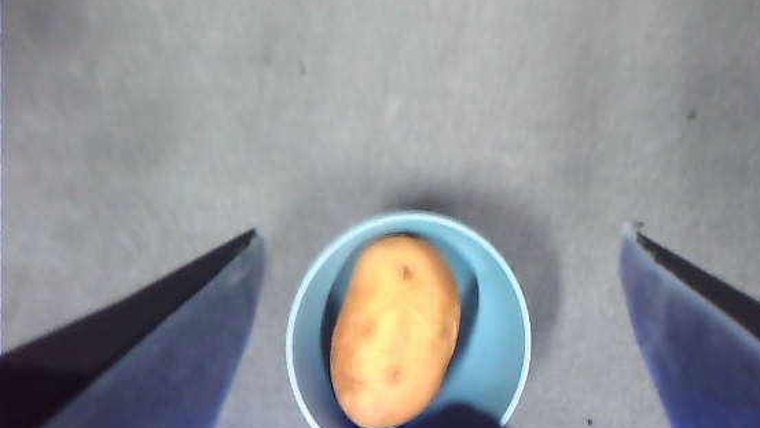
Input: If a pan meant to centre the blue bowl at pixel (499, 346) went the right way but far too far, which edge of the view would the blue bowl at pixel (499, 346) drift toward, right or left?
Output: left
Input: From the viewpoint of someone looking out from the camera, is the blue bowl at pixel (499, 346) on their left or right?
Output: right
